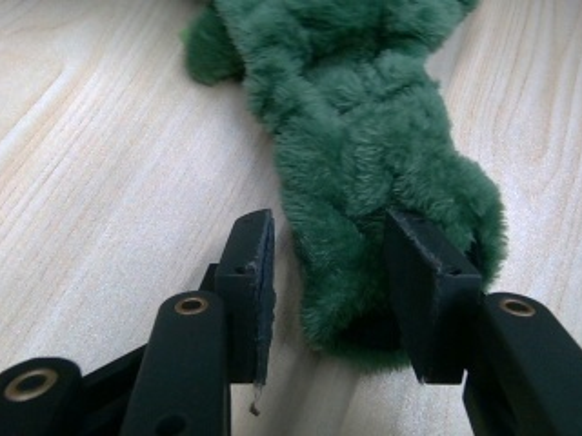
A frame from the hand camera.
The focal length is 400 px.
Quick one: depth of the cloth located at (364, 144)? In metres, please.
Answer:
0.090
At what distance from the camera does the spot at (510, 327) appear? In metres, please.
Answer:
0.061
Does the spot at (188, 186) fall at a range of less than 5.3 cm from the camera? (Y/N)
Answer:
N.
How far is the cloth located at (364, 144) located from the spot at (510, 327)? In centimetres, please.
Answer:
4.8
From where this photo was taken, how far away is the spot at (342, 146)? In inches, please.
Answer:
3.6
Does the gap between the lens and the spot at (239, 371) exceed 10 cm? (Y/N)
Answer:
N.
